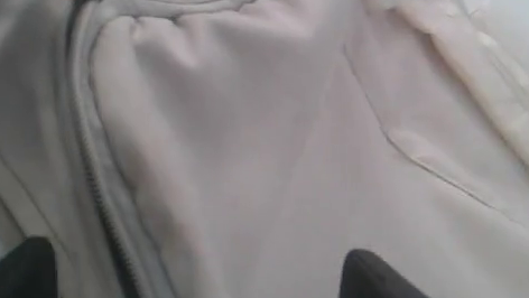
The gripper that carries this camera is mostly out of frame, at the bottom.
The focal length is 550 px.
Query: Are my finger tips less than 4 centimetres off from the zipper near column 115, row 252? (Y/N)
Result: N
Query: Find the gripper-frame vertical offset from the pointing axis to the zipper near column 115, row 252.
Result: 2.0 centimetres down
